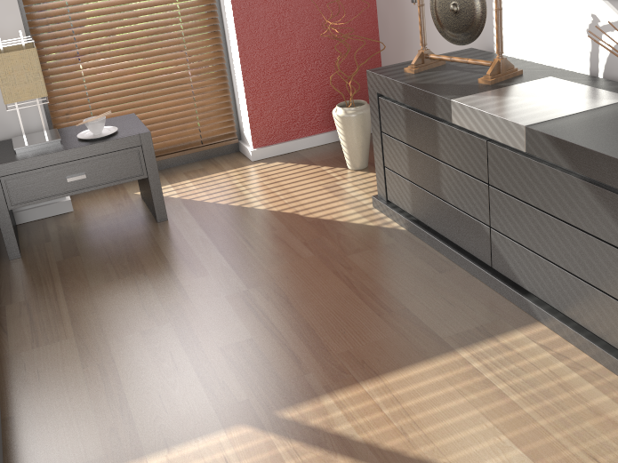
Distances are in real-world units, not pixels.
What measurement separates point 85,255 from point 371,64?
6.25 feet

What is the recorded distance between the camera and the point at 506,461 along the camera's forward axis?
1.91 meters

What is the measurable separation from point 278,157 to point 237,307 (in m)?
1.60

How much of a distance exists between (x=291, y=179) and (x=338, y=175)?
0.23 metres

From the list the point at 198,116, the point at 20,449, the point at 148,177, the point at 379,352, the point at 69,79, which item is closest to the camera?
the point at 20,449

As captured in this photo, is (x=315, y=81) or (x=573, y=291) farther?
(x=315, y=81)

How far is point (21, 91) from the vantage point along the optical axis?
10.8ft

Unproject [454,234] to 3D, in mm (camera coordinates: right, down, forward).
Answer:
(525, 9, 2852)

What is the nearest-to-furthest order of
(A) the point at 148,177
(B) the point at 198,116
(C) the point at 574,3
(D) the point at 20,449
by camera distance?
1. (D) the point at 20,449
2. (C) the point at 574,3
3. (A) the point at 148,177
4. (B) the point at 198,116

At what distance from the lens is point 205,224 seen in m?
3.48

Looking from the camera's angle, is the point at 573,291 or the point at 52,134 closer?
the point at 573,291

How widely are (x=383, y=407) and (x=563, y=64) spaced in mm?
1525

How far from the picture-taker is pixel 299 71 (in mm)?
4152

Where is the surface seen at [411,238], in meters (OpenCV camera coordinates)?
(0.40, 0.03, 3.10)

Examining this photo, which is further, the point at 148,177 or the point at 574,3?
the point at 148,177

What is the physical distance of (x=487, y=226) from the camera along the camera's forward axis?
263 centimetres

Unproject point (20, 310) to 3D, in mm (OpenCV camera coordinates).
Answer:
(-1073, 293, 2927)

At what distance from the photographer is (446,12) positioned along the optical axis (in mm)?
2883

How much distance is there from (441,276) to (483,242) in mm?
206

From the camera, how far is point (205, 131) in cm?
425

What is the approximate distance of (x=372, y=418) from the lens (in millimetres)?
2117

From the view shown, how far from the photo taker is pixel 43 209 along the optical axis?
3770mm

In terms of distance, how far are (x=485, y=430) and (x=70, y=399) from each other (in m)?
1.20
